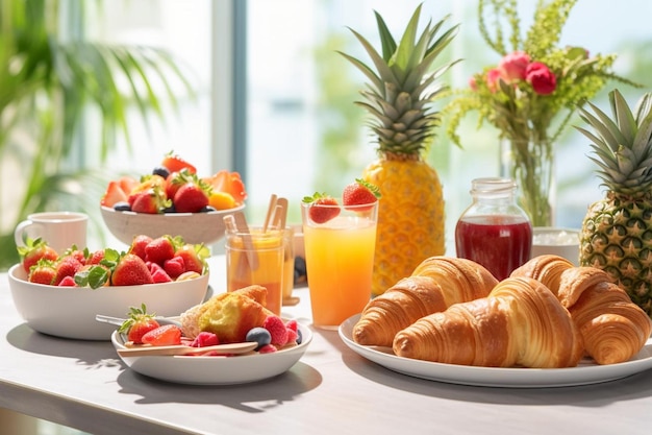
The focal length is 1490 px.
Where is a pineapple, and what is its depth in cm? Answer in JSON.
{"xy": [403, 147], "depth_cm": 171.8}
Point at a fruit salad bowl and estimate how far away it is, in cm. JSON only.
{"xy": [90, 304], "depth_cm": 147.4}
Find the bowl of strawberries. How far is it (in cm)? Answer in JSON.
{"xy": [106, 285], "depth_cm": 148.8}
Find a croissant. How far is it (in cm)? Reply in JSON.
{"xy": [497, 330], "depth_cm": 134.0}
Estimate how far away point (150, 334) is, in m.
1.336
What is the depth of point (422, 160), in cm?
174.3
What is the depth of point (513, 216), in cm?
160.1
